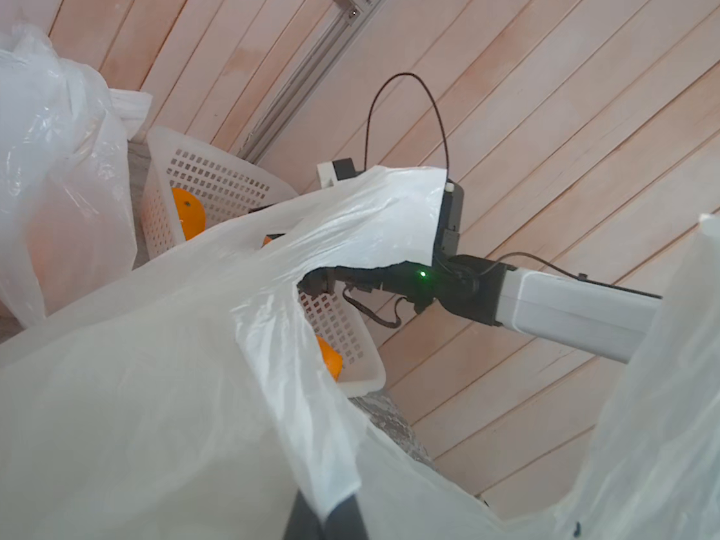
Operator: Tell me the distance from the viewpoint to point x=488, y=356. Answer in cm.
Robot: 72.1 cm
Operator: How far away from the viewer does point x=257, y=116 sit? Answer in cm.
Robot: 80.5 cm
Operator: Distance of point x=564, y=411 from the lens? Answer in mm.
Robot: 687 mm
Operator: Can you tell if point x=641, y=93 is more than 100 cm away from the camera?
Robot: no
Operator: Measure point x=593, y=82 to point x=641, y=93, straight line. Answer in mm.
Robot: 61 mm
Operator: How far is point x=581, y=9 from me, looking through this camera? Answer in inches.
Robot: 24.7 in
